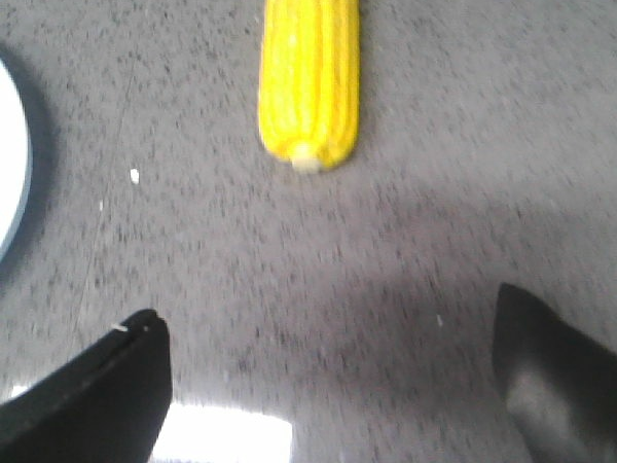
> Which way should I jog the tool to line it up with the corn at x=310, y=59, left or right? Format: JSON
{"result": "left"}
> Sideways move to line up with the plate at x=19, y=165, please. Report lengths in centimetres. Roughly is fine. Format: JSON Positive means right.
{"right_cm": -16}
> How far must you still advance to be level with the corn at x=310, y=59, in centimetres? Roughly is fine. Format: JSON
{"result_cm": 15}
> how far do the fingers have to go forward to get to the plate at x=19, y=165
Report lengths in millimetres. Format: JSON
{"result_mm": 143}
